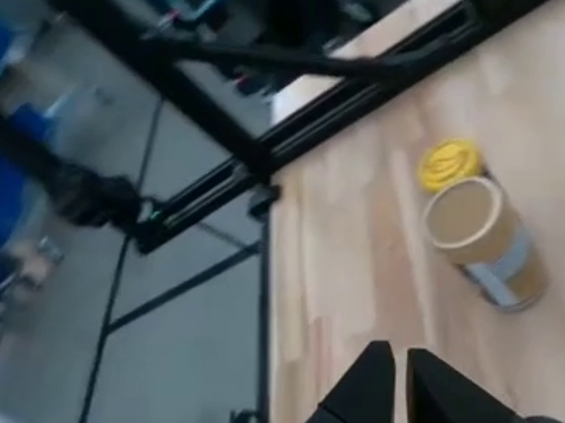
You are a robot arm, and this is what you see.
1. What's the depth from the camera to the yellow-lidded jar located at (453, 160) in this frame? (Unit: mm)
382 millimetres
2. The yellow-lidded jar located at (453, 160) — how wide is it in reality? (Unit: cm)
4.8 centimetres
